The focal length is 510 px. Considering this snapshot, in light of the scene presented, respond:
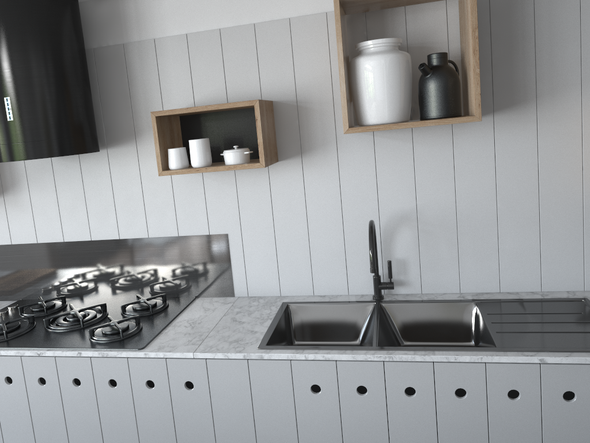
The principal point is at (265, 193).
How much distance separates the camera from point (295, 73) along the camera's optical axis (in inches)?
83.7

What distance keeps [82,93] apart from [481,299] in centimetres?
183

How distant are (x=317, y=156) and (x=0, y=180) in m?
1.60

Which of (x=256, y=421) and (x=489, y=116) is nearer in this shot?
(x=256, y=421)

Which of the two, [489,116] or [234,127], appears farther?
[234,127]

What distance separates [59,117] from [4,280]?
109 cm

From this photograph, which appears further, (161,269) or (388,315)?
(161,269)

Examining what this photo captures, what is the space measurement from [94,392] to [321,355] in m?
0.89

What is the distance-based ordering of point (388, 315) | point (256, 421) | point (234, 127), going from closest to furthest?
point (256, 421) < point (388, 315) < point (234, 127)

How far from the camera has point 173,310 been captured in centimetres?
223

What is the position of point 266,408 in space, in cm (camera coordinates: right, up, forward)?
(1, -74, 176)

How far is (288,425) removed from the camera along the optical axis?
1753 mm

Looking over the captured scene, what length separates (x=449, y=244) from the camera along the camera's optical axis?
209 cm

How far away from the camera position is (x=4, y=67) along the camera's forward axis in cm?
197

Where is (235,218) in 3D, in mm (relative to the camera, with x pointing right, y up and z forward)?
(-133, -108, 2287)

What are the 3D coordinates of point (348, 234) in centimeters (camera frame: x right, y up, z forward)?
(35, -17, 218)

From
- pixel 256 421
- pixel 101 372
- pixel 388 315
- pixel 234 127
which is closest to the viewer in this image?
pixel 256 421

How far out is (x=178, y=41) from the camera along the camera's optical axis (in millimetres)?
2223

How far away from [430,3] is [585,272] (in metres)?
1.21

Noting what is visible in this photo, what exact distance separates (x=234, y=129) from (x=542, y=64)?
1.23m

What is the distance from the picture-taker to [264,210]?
225cm

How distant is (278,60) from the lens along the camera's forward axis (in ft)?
7.00

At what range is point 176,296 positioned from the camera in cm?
242
